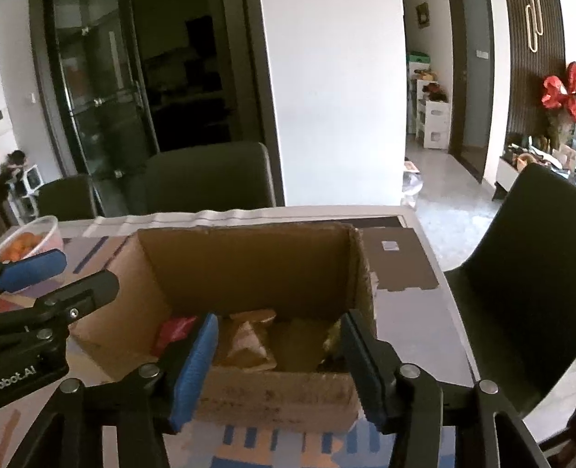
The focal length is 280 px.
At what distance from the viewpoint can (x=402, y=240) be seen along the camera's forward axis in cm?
47.9

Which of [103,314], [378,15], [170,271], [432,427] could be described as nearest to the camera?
[432,427]

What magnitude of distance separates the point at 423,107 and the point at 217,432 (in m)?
3.661

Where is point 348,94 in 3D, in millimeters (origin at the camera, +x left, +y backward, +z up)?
(-267, -1125, 612)

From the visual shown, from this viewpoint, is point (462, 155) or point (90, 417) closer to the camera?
point (90, 417)

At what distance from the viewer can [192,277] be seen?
0.310 meters

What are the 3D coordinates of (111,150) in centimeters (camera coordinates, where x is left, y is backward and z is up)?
(114.5, -154.3, 55.2)

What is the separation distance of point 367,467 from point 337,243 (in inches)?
8.83

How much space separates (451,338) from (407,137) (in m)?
3.761

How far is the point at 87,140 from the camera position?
59.26 inches

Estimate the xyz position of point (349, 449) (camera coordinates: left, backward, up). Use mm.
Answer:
(-61, -212, -208)

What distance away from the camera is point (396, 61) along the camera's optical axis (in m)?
1.006

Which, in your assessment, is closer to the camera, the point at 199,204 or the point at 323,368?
the point at 323,368

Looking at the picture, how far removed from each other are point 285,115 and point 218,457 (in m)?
1.259

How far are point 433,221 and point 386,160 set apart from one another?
2.622 ft

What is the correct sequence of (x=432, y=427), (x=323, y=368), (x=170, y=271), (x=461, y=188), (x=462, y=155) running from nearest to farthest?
1. (x=432, y=427)
2. (x=323, y=368)
3. (x=170, y=271)
4. (x=461, y=188)
5. (x=462, y=155)

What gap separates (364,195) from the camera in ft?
4.594

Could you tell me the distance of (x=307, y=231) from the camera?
261 mm

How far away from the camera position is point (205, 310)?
34.5 centimetres

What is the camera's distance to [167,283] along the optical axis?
322 millimetres

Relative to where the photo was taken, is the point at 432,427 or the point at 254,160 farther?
the point at 254,160

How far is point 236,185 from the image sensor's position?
0.713 m

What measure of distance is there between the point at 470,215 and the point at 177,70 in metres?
2.195
